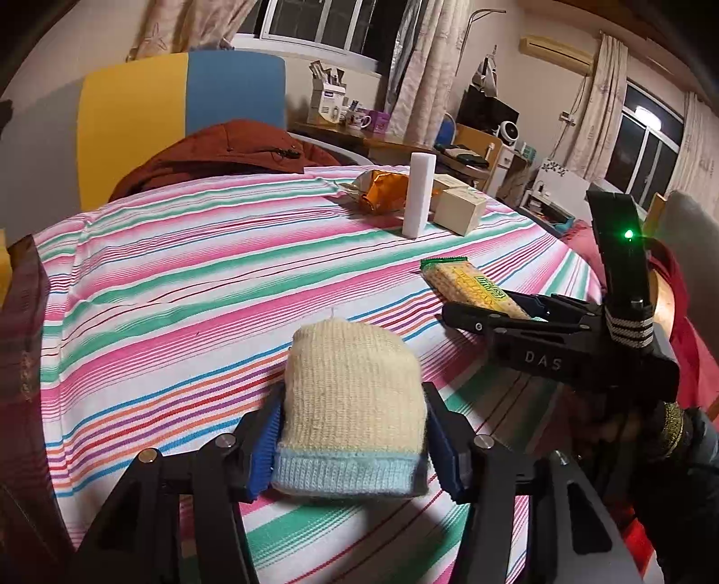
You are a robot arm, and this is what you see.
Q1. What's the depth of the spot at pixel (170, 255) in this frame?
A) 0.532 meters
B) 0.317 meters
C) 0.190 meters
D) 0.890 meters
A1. C

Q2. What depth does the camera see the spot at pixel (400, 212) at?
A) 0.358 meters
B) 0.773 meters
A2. A

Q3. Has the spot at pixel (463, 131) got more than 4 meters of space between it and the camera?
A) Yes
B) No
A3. B

